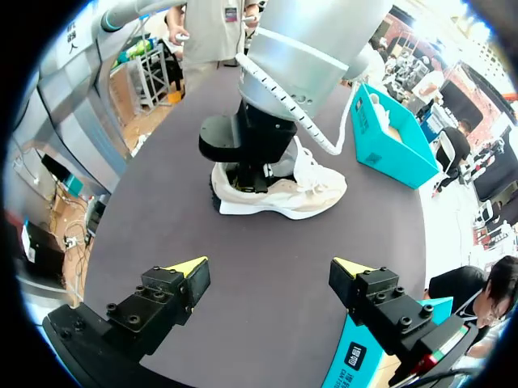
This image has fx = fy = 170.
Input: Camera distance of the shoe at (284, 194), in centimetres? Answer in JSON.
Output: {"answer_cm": 29.7}
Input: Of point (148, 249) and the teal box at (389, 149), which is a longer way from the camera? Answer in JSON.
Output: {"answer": "teal box at (389, 149)"}
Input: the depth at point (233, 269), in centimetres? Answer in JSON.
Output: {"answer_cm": 30.2}
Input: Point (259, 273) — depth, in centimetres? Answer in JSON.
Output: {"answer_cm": 30.6}
